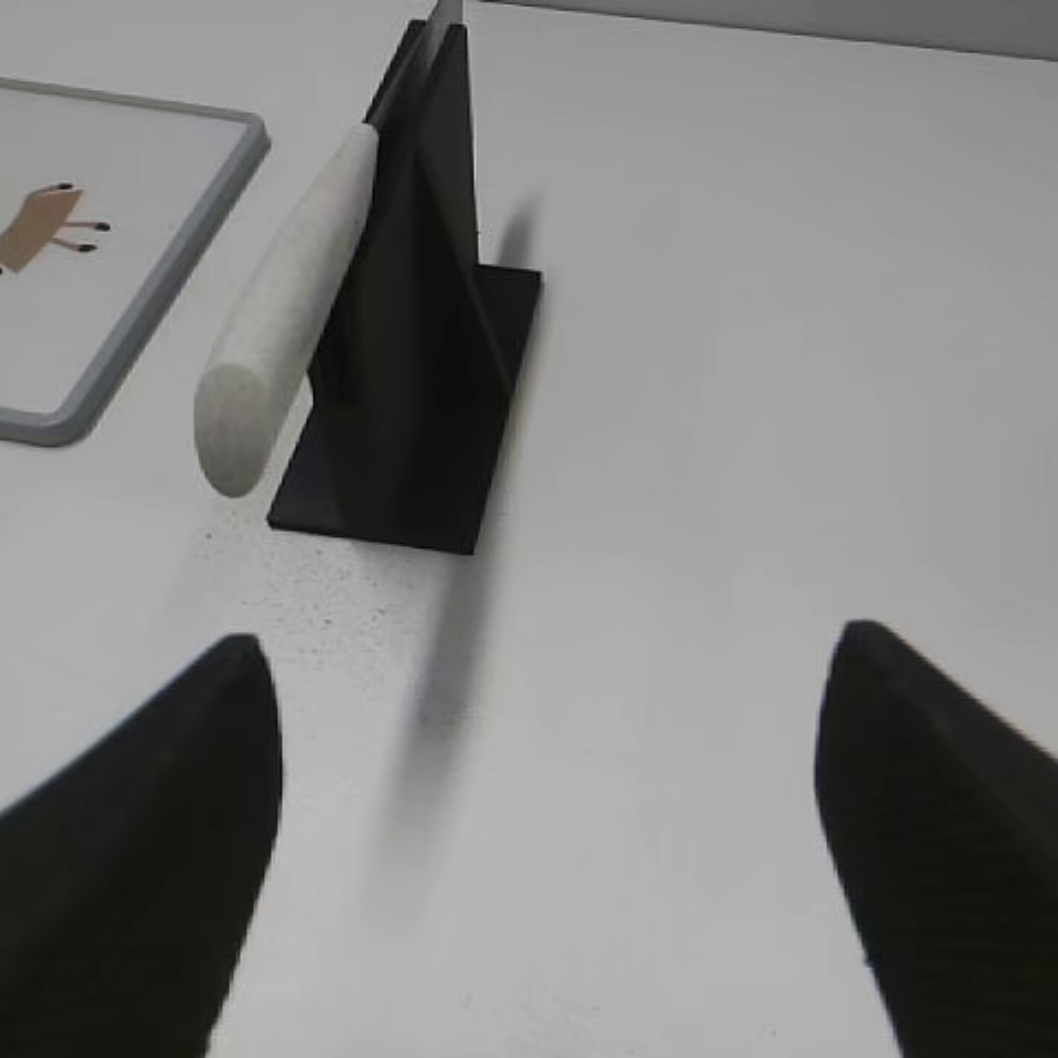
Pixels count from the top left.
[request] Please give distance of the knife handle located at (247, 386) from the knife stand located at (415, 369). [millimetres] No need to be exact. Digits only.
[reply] 142
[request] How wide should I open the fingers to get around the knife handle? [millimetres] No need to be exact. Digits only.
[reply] 21
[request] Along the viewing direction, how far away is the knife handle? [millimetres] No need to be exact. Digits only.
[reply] 247
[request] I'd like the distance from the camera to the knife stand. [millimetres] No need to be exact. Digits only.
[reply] 387
